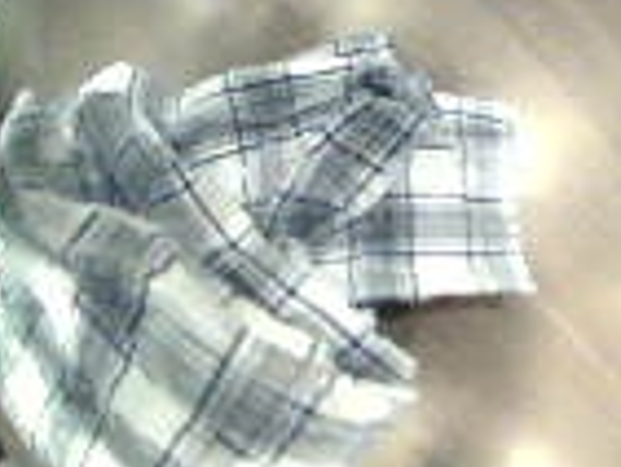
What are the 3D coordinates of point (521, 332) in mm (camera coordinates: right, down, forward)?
(118, 61, 162)

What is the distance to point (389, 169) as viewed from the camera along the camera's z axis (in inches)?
5.72

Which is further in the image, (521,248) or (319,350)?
(521,248)

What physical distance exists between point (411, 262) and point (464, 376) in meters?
0.078

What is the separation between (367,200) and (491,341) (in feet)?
0.354

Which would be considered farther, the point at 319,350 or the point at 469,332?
the point at 469,332

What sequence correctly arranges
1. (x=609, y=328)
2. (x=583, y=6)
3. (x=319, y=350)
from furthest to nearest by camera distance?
(x=583, y=6), (x=609, y=328), (x=319, y=350)

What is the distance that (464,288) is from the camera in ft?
0.491

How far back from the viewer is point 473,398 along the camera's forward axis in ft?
0.539

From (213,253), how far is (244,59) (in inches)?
5.41

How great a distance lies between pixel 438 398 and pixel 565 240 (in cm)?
12.9

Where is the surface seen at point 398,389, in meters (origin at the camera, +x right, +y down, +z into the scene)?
(0.031, 0.063, 0.126)

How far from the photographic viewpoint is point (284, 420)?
0.367 ft

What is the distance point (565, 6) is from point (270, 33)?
0.230 m

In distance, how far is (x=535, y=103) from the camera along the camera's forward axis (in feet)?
0.582

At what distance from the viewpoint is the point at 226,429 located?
0.111 meters

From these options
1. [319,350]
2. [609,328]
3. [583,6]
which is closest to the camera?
[319,350]

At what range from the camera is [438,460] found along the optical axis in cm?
16.5

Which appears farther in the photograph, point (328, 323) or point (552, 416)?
point (552, 416)

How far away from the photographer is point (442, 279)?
15.3cm

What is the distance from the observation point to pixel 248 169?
0.593ft

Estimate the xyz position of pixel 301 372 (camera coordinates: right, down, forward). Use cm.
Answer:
(-0.6, 4.5, 11.2)

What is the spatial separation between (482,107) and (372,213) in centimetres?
9.5
